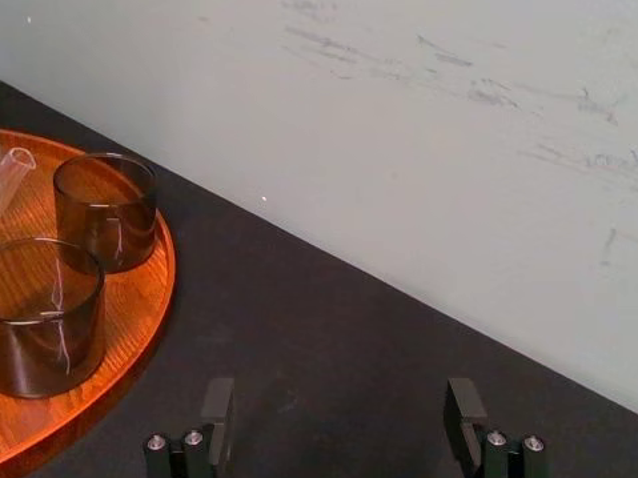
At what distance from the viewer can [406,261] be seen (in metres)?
0.422

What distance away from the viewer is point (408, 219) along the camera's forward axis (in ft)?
1.333

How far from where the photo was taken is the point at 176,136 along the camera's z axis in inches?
19.17

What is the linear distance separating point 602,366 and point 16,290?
15.50 inches

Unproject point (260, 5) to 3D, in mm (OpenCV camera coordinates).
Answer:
(-44, -175, 391)

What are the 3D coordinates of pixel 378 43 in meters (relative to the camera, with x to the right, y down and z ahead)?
(0.041, -0.135, 0.359)

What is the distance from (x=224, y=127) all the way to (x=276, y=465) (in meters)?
0.285

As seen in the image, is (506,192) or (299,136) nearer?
(506,192)

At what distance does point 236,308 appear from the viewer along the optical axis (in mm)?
372

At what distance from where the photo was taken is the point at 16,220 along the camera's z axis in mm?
386

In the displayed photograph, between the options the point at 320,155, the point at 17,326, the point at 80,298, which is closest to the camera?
the point at 17,326

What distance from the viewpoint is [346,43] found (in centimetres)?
37.0

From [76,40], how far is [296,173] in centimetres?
25.9

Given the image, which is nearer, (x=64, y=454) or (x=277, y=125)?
(x=64, y=454)

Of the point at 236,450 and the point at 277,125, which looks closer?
the point at 236,450

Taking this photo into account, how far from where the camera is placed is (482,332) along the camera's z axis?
0.415 meters

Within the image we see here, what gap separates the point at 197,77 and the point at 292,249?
0.550 ft

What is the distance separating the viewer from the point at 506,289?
0.390 metres

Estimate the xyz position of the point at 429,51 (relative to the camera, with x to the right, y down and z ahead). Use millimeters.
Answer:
(73, -124, 344)

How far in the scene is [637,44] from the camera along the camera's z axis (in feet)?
0.941

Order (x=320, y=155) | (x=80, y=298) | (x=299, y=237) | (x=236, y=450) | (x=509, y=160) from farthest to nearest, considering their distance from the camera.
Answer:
(x=299, y=237) → (x=320, y=155) → (x=509, y=160) → (x=80, y=298) → (x=236, y=450)

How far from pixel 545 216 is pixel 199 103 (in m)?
0.297
